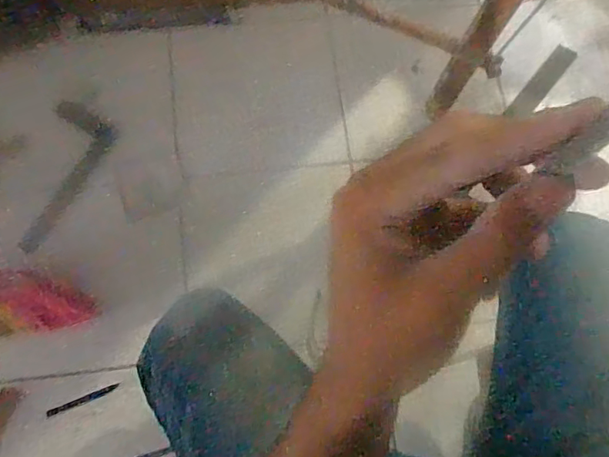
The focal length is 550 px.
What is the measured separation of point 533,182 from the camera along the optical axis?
190 mm

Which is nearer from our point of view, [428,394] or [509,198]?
[509,198]

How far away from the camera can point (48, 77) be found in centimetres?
77.6

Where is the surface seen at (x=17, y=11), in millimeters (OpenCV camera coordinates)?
(-380, -288, 710)

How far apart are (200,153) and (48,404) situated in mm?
445

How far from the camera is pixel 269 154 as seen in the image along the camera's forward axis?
3.079ft

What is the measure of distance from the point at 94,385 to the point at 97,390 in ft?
0.035

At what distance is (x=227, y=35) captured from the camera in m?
0.929

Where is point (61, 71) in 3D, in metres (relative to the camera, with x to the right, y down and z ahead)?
(-0.358, -0.232, 0.793)

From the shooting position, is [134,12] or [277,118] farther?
[277,118]

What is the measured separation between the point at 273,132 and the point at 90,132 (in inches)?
11.71

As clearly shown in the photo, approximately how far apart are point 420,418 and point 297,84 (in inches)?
22.63

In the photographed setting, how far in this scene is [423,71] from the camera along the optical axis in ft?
3.208

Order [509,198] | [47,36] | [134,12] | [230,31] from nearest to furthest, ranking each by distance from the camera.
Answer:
[509,198] → [47,36] → [134,12] → [230,31]

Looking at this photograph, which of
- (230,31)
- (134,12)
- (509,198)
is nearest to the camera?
(509,198)

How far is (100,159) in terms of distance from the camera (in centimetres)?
86.7

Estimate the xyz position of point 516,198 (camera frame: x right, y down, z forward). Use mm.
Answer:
(75, -11, 193)

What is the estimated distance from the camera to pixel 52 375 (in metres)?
0.794

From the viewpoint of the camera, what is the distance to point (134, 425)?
90.3cm

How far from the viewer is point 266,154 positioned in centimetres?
93.8

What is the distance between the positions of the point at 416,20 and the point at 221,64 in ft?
1.209

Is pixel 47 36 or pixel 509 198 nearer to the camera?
pixel 509 198

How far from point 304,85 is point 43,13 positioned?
0.416m
